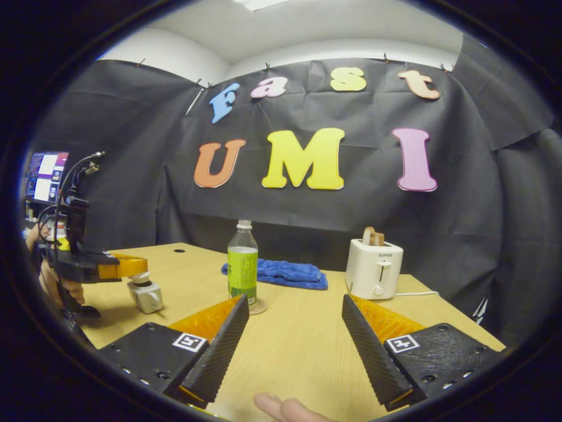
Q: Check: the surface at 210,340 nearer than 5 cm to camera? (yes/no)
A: no
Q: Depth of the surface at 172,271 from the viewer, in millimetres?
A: approximately 515 mm
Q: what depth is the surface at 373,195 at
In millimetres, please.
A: approximately 631 mm
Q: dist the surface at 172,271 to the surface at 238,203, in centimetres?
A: approximately 47.4 cm
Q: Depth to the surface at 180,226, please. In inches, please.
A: approximately 41.1 in
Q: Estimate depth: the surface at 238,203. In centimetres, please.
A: approximately 87.7 cm
